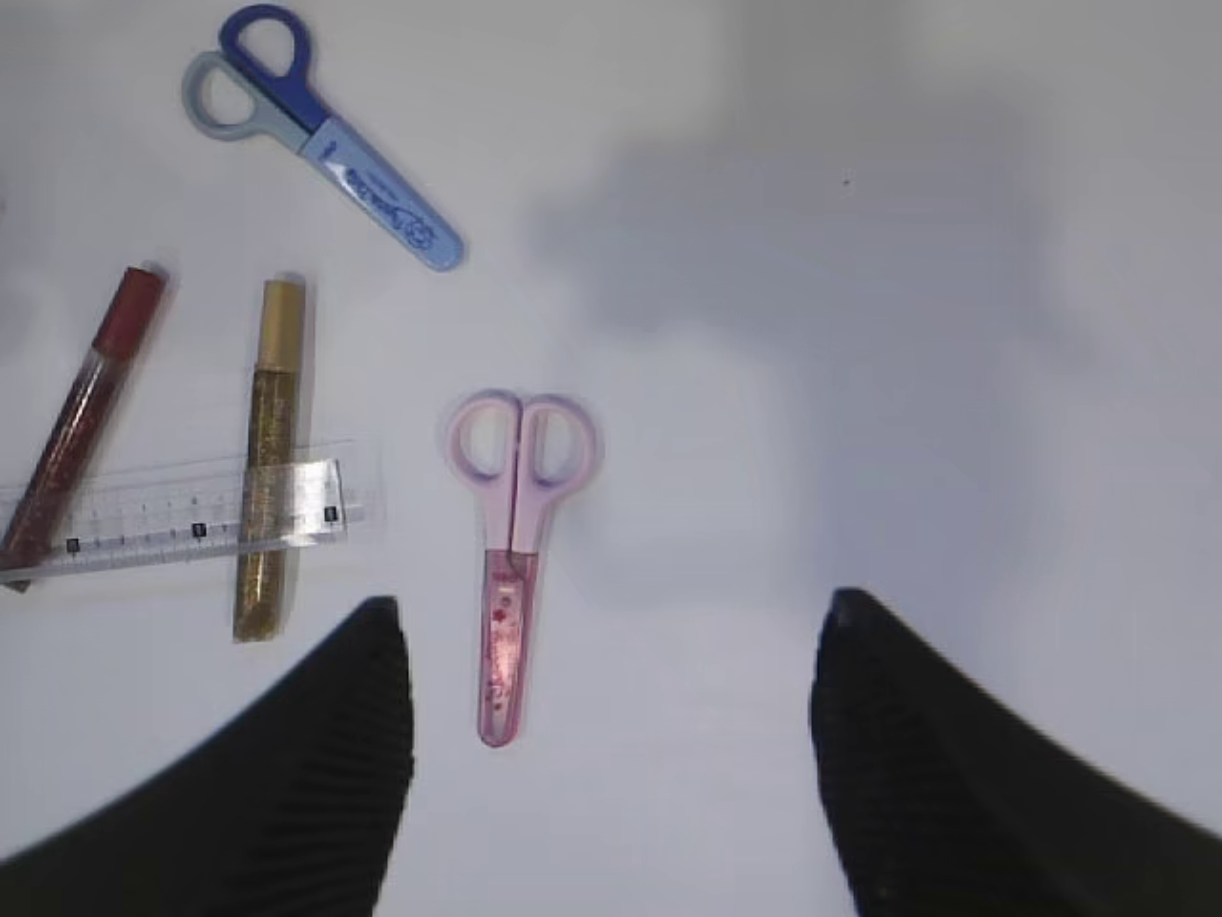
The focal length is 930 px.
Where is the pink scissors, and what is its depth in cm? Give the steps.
Pixel: (516, 495)
Edge pixels: (522, 402), (522, 705)
Span in pixels = 705 - 402 = 303 px
True span ≈ 10.8 cm
Depth = focal length × true span / span in pixels = 930 × 10.8 / 303 = 33.1 cm
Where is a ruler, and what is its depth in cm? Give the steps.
Pixel: (176, 514)
Edge pixels: (59, 529), (366, 490)
Span in pixels = √((366 - 59)² + (529 - 490)²) = 309 px
True span ≈ 12.0 cm
Depth = focal length × true span / span in pixels = 930 × 12.0 / 309 = 36.1 cm
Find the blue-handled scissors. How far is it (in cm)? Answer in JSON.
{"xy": [291, 113], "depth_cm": 34.0}
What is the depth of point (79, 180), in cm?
35.7
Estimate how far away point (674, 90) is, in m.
0.323
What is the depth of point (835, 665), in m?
0.109
